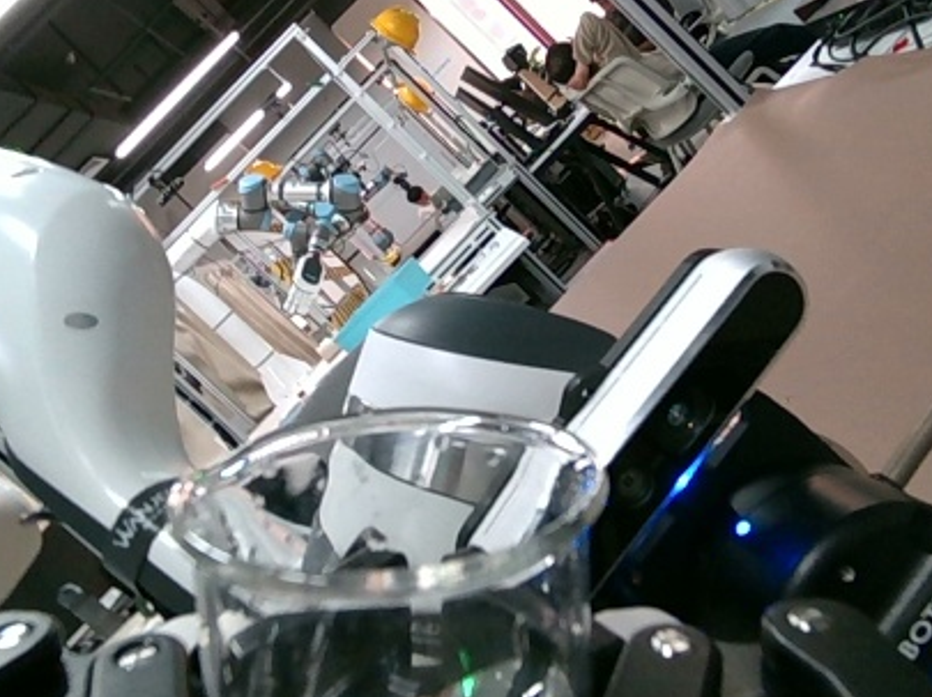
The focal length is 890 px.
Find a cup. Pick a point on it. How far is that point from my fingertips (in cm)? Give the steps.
Where the fingertips would meet: at (432, 557), depth ≈ 16.4 cm
Cup: at (390, 576), depth ≈ 9.7 cm
Ahead = object depth - fingertip depth = 9.7 - 16.4 = -6.7 cm
Right of the fingertips ≈ 0.0 cm
Down from the fingertips ≈ -2.2 cm
Total distance = sqrt(ahead^2 + right^2 + down^2) = sqrt((-6.7)^2 + 0.0^2 + (-2.2)^2) = 7.1 cm
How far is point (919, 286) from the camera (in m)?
0.57
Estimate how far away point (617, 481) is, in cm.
17.1
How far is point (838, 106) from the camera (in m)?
0.99
